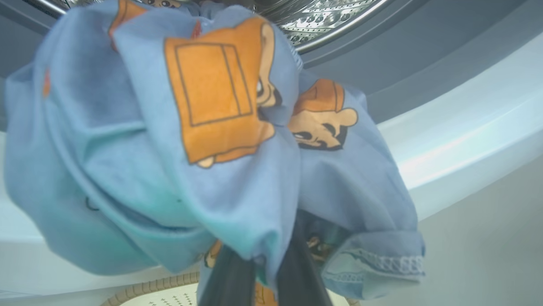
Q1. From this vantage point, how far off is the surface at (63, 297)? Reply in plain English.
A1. Measured from the camera, the surface at (63, 297) is 275 millimeters away.

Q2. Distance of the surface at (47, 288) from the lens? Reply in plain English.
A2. The surface at (47, 288) has a depth from the camera of 225 millimeters.

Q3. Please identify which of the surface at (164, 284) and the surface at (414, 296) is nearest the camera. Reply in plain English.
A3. Looking at the surface at (164, 284) and the surface at (414, 296), what sits nearer the lens is the surface at (164, 284).

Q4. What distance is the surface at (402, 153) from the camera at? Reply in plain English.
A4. From the look of it, the surface at (402, 153) is 165 millimeters from the camera.

